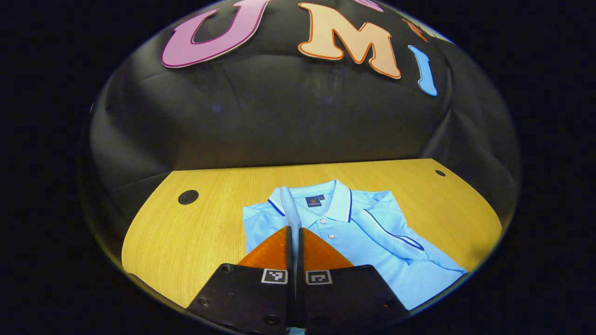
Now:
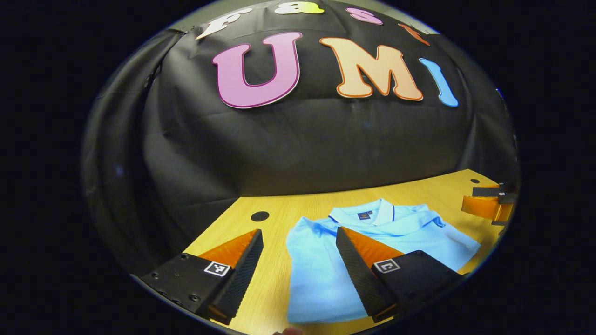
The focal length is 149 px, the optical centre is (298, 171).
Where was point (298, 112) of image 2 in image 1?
[243, 68]
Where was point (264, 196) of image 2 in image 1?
[197, 170]
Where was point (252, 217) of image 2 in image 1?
[179, 199]
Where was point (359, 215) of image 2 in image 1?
[308, 200]
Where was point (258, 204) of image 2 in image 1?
[188, 180]
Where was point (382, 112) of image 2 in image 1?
[349, 80]
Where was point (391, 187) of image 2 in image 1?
[347, 166]
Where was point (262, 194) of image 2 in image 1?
[196, 167]
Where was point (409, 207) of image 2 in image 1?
[369, 194]
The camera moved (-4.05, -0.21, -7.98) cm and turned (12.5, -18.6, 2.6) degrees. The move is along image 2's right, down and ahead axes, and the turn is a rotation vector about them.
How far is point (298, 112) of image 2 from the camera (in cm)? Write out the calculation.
In image 1: (243, 68)
Lens distortion: too large to triangulate
Depth ~ 38.5 cm
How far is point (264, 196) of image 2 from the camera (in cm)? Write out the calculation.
In image 1: (197, 170)
Lens distortion: too large to triangulate
Depth ~ 50.2 cm
